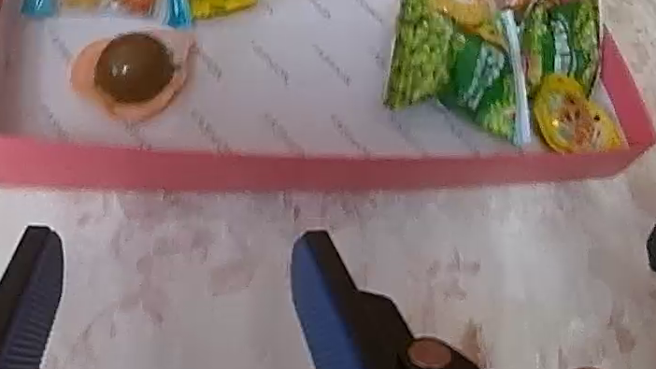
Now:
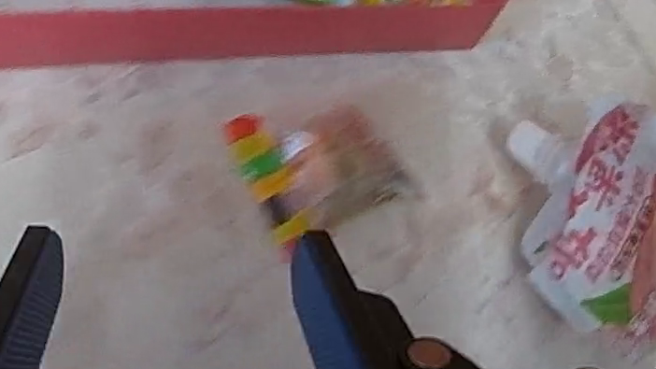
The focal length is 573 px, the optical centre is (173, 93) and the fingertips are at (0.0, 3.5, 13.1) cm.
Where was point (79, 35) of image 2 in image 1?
[295, 175]
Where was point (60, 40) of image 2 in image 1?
[272, 177]
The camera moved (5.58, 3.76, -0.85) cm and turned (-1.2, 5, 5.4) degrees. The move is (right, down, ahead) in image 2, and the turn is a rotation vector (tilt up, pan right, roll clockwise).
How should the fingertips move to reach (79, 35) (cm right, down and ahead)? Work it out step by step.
In image 1: (295, 175)
Lens distortion: small
With the camera's turn undone = (295, 175) rotated by (1.2, -5, -5.4) degrees = (250, 152)
Parallax in x = 250 - 79 = 171 px
Pixels from centre = 250 - 173 = 77 px
Depth = (focal length × move right - pixels from centre × move ahead) / parallax = (573 × 5.58 - 77 × (-0.85)) / 171 = (3197.34 - (-65.45)) / 171 = 3262.79 / 171 = 19.1 cm
Right of the camera = (x - centre x) × depth / focal length = (79 - 173) × 19.1 / 573 = -3.1 cm
Down from the camera = (y - centre y) × depth / focal length = (35 - 93) × 19.1 / 573 = -1.9 cm
From the fingertips = (right, down, depth) - fingertips = (-3.1, -1.9, 19.1) - (0.0, 3.5, 13.1) = (-3.1, -5.4, 6.0) cm
Between the fingers? no
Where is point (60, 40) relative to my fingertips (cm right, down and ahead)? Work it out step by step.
In image 1: (272, 177)
Lens distortion: small
With the camera's turn undone = (272, 177) rotated by (1.2, -5, -5.4) degrees = (228, 157)
Parallax in x = 228 - 60 = 168 px
Pixels from centre = 228 - 173 = 55 px
Depth = (focal length × move right - pixels from centre × move ahead) / parallax = (573 × 5.58 - 55 × (-0.85)) / 168 = (3197.34 - (-46.75)) / 168 = 3244.09 / 168 = 19.3 cm
Right of the camera = (x - centre x) × depth / focal length = (60 - 173) × 19.3 / 573 = -3.8 cm
Down from the camera = (y - centre y) × depth / focal length = (40 - 93) × 19.3 / 573 = -1.8 cm
From the fingertips = (right, down, depth) - fingertips = (-3.8, -1.8, 19.3) - (0.0, 3.5, 13.1) = (-3.8, -5.3, 6.2) cm
Between the fingers? no
